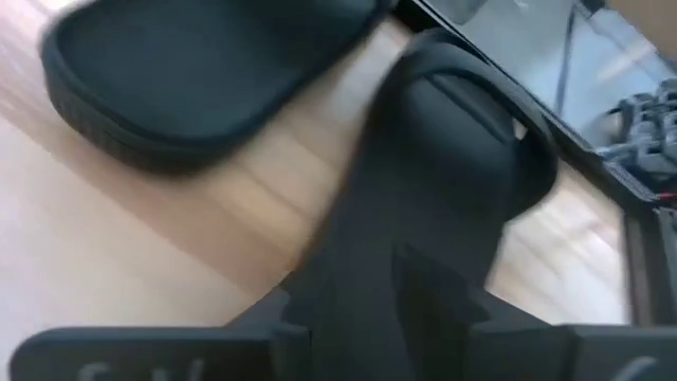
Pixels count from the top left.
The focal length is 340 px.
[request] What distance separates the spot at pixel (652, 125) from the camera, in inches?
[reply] about 92.4 inches
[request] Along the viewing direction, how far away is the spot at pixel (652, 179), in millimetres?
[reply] about 2288 millimetres
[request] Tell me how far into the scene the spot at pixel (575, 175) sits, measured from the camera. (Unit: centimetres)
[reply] about 32.9 centimetres
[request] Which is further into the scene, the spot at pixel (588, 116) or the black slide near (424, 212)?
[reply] the spot at pixel (588, 116)
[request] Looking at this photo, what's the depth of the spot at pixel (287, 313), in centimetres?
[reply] about 6.1 centimetres
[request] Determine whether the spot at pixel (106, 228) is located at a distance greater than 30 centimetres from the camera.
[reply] nope
